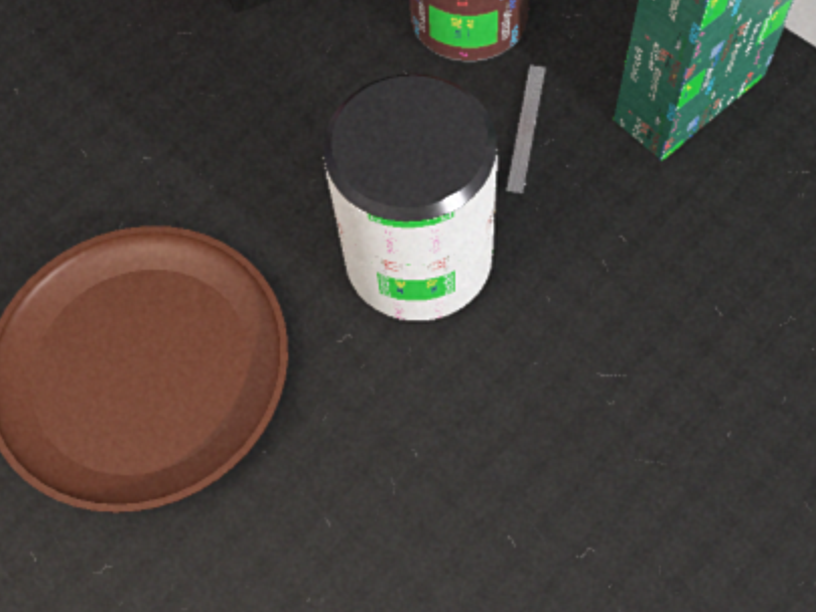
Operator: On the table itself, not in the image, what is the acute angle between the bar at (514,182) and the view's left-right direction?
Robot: Roughly 79 degrees
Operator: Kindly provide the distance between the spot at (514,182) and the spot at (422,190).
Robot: Roughly 5.3 in
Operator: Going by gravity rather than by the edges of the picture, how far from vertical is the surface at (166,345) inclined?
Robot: Roughly 90 degrees
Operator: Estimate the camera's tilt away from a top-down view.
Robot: Roughly 25 degrees
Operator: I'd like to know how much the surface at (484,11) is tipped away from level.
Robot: Roughly 90 degrees
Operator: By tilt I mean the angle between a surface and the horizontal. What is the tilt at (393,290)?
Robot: Roughly 90 degrees
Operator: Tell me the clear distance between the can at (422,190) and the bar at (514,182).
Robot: Roughly 0.9 in
